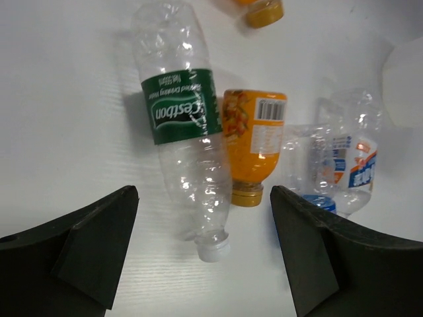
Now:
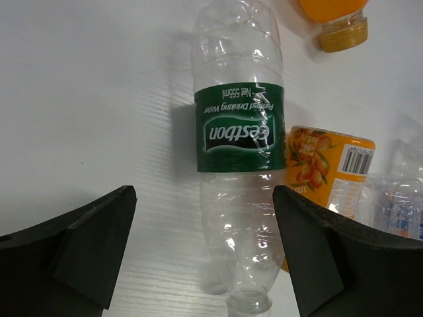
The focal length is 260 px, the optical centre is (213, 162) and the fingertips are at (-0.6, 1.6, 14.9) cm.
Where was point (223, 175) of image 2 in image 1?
[173, 144]
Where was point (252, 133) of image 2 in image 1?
[186, 109]
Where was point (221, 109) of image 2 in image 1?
[160, 94]
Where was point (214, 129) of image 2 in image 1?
[158, 110]
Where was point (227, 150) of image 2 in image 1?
[171, 123]
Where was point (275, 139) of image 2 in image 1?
[207, 111]
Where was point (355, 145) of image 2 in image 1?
[267, 98]
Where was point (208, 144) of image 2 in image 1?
[156, 122]
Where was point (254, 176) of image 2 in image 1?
[197, 141]
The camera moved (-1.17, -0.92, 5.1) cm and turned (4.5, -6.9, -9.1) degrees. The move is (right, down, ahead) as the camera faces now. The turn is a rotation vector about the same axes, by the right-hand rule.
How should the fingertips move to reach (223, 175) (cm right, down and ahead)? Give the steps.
In image 1: (173, 144)
Lens distortion: small
Without the rotation = (173, 144) rotated by (-4.5, 6.9, 9.1) degrees = (206, 161)
Shift in x = 206 - 223 = -17 px
Pixels from centre = 206 - 213 = -7 px
Depth = (focal length * move right - pixels from centre * move ahead) / shift = (260 * (-1.17) - (-7) * 5.1) / (-17) = (-304.2 - (-35.7)) / (-17) = -268.5 / (-17) = 15.8 cm
Right of the camera = (x - centre x) * depth / focal length = (223 - 213) * 15.8 / 260 = 0.6 cm
Down from the camera = (y - centre y) * depth / focal length = (175 - 162) * 15.8 / 260 = 0.8 cm
Offset = (right, down, depth) - fingertips = (0.6, 0.8, 15.8) - (-0.6, 1.6, 14.9) = (1.2, -0.8, 0.9) cm
If I closed now, would that point be between the fingertips? maybe
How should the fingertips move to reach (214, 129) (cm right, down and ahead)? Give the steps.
In image 1: (158, 110)
Lens distortion: small, but the parallax is too slight for a reliable depth
Depth by eye: about 14.9 cm
Right of the camera = (x - centre x) * depth / focal length = (214 - 213) * 14.9 / 260 = 0.1 cm
Down from the camera = (y - centre y) * depth / focal length = (129 - 162) * 14.9 / 260 = -1.9 cm
Offset = (right, down, depth) - fingertips = (0.1, -1.9, 14.9) - (-0.6, 1.6, 14.9) = (0.7, -3.5, 0.0) cm
If I closed now, would that point be between the fingertips? no
